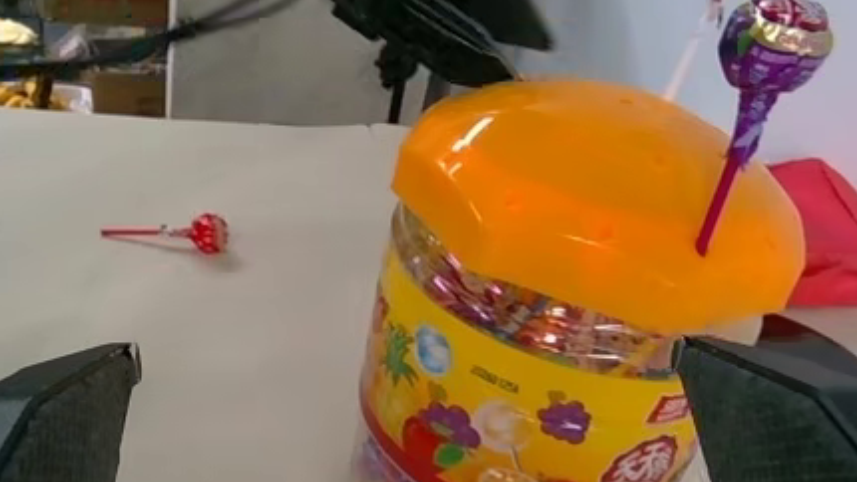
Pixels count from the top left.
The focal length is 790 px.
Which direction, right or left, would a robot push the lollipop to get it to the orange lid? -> left
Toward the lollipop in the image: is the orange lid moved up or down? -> up
